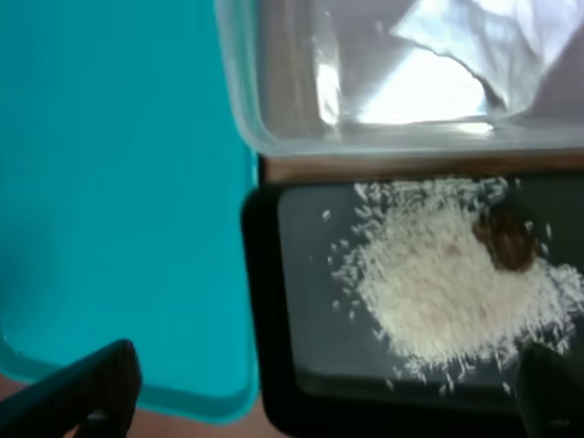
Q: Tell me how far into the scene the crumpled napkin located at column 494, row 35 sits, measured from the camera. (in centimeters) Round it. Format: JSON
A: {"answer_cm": 20}
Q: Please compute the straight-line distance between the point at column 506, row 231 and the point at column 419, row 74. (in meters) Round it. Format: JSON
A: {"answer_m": 0.11}
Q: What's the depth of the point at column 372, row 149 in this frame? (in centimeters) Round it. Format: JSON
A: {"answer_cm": 26}
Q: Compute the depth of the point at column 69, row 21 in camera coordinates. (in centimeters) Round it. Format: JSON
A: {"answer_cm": 32}
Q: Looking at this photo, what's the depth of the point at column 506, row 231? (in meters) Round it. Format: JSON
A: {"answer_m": 0.22}
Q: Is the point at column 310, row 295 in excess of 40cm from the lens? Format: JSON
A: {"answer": false}
